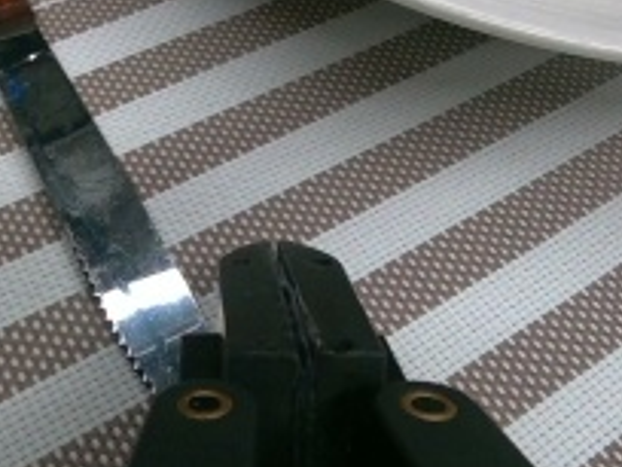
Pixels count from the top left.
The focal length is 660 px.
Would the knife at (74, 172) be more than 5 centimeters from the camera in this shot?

yes

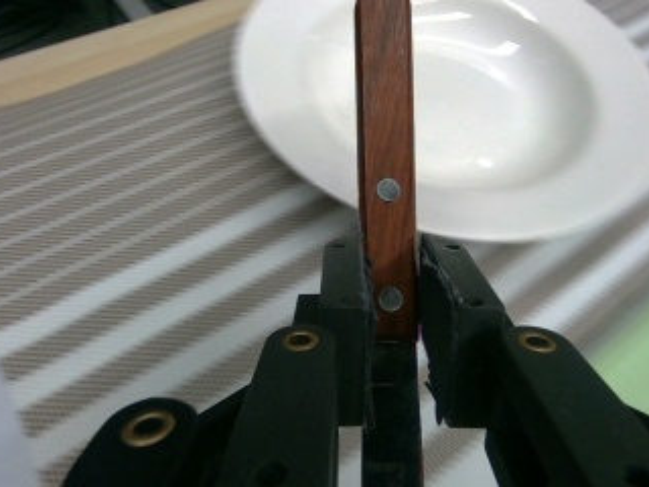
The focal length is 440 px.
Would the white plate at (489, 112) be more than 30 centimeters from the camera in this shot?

no

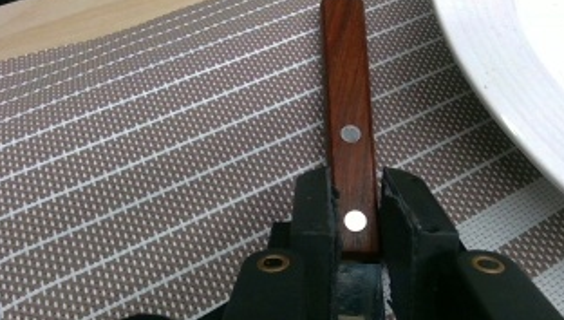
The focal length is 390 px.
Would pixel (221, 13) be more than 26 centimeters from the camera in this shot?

no

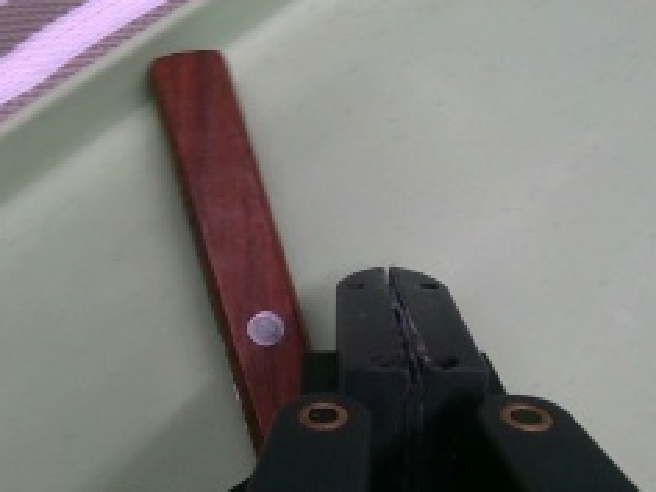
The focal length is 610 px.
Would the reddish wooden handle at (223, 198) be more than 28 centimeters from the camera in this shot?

no

